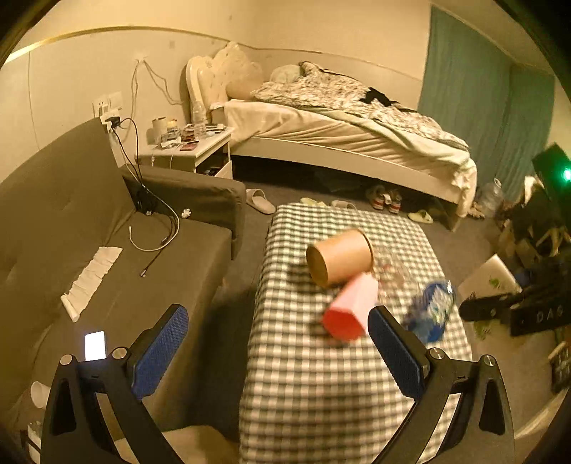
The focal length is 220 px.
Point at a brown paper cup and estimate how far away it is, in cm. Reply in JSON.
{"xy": [338, 258], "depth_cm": 31.9}
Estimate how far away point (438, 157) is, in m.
1.039
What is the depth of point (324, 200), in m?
1.491
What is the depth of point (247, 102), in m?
1.215
